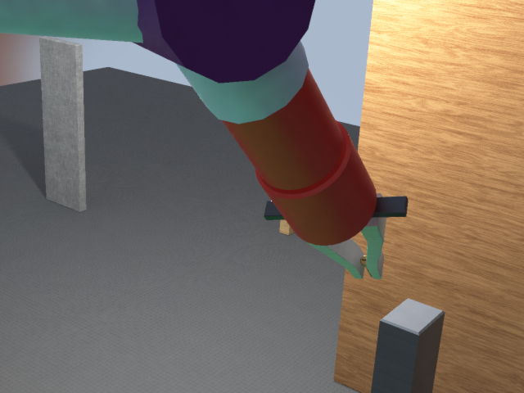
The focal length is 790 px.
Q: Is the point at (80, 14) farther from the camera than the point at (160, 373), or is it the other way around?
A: As for the point at (80, 14) and the point at (160, 373), the farther away is the point at (160, 373).
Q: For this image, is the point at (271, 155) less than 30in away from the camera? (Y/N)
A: Y
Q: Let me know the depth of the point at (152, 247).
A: From where the picture was taken, the point at (152, 247) is about 130.9in away.
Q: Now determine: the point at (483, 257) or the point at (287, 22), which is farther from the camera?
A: Between the point at (483, 257) and the point at (287, 22), the greater distance from the camera belongs to the point at (483, 257).
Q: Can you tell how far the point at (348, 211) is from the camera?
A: From where the picture was taken, the point at (348, 211) is about 18.6in away.
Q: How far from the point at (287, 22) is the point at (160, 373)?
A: A string stretched from the point at (160, 373) to the point at (287, 22) would measure 88.1in.
